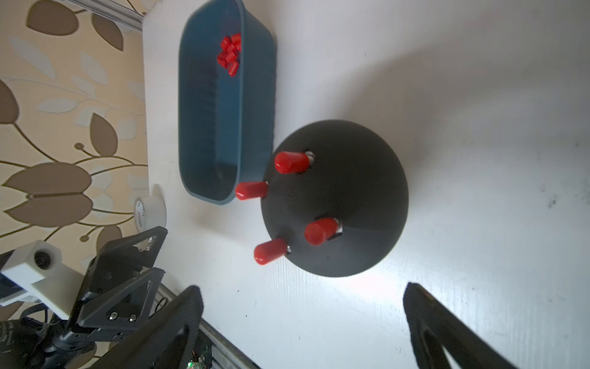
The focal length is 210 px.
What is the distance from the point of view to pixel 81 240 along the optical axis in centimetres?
56.9

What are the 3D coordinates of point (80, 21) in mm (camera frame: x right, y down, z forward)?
(-590, -397, 552)

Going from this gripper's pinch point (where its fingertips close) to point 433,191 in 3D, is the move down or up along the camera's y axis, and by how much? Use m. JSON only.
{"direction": "up", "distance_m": 0.042}

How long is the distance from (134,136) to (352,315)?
2.525 ft

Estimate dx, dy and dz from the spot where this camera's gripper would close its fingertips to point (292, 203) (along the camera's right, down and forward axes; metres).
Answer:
(-0.005, -0.036, 0.043)

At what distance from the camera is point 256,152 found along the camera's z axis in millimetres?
264

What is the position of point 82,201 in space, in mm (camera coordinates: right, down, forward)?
(-601, 53, 568)

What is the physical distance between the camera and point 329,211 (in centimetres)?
12.8

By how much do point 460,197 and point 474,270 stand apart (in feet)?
0.19

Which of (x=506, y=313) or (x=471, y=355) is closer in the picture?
(x=471, y=355)

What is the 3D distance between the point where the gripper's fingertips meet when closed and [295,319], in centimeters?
23.9

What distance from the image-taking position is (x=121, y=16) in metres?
0.60

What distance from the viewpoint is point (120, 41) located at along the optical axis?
620 mm

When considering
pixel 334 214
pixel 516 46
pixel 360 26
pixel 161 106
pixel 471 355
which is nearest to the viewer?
pixel 471 355

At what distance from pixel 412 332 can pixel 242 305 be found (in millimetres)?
346

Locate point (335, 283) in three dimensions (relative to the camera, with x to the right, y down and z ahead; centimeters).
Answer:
(4.3, 11.7, 25.3)

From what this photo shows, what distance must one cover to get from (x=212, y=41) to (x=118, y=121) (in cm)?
49.9

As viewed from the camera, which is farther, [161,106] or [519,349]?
[161,106]

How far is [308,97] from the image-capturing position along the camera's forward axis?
266 mm

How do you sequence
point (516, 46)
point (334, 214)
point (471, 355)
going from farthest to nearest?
point (516, 46) > point (334, 214) > point (471, 355)

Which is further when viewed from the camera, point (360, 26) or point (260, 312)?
point (260, 312)

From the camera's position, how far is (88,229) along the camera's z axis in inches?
22.82

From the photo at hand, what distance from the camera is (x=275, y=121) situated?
30.3cm

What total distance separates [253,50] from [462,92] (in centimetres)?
21.9

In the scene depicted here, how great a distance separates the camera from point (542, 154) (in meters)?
0.15

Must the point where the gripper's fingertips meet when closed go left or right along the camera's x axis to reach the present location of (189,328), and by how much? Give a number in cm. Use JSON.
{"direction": "left", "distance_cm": 4.8}

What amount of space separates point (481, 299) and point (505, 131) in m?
0.13
